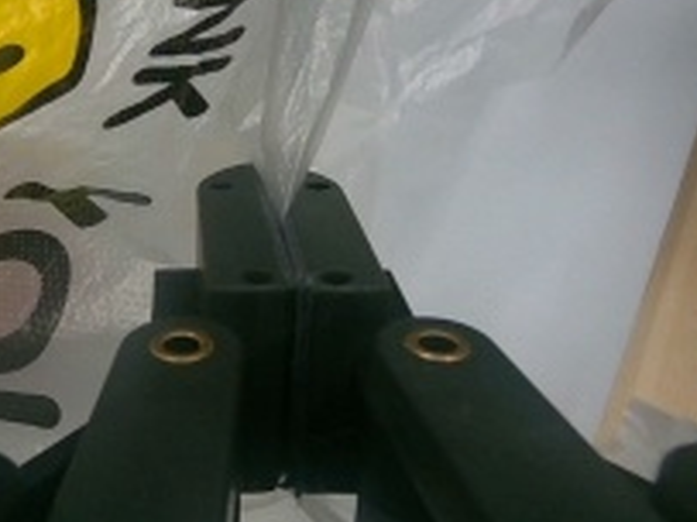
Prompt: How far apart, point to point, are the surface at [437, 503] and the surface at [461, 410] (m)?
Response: The distance is about 0.010 metres.

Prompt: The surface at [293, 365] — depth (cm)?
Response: Its depth is about 8.7 centimetres.

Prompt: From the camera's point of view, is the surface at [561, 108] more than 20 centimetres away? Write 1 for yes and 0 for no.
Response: 1

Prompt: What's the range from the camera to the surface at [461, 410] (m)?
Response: It's about 0.071 metres away.

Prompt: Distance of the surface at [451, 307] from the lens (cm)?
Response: It's about 32.2 centimetres away.

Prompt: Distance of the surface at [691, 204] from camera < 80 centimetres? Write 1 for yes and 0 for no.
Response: 1

